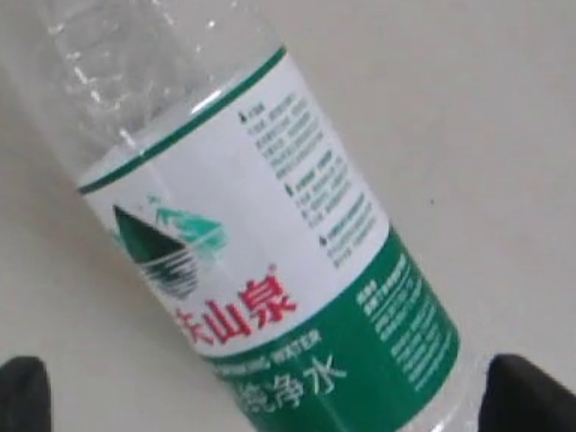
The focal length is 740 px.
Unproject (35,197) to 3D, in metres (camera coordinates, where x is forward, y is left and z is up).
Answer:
(0.206, 0.070, 0.005)

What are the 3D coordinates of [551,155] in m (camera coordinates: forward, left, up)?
(0.257, -0.090, 0.021)

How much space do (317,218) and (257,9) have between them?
0.082 metres

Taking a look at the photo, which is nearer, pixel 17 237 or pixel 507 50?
pixel 17 237

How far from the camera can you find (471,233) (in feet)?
0.821

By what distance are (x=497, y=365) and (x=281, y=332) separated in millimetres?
64

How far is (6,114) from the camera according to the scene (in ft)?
0.659

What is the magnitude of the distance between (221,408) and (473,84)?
5.20 inches

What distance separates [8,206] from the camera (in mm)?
204

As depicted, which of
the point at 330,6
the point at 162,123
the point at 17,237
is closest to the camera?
the point at 162,123

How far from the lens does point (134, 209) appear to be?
16.0 centimetres

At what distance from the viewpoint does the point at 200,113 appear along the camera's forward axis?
15.5 centimetres

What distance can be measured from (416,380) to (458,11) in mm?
124

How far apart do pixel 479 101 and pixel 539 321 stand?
8.1 centimetres

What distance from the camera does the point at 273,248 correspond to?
0.163 meters

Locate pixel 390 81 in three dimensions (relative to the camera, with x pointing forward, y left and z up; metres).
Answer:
(0.235, -0.033, 0.043)

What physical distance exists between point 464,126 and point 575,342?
0.091m

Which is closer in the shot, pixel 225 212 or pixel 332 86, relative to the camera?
pixel 225 212

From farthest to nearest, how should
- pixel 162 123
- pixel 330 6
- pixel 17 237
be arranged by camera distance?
pixel 330 6
pixel 17 237
pixel 162 123

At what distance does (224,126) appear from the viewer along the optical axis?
15.6 centimetres

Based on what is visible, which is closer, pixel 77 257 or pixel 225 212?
pixel 225 212

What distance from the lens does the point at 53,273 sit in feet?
0.687

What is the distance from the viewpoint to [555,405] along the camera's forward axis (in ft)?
0.326
